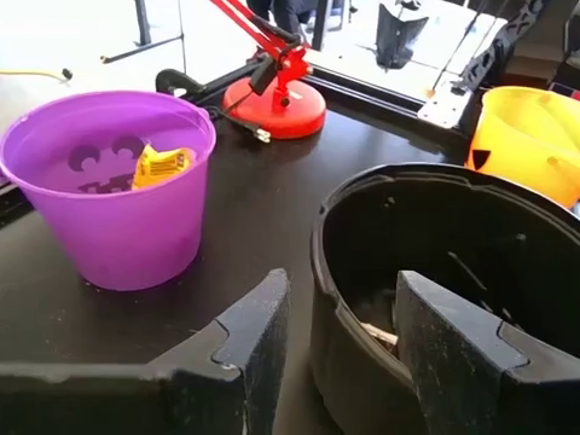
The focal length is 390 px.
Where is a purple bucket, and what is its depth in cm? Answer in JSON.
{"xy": [127, 231], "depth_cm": 26.6}
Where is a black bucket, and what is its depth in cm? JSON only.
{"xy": [441, 221], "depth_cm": 28.5}
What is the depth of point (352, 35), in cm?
311.7
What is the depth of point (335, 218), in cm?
23.4
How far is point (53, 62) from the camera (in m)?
2.394
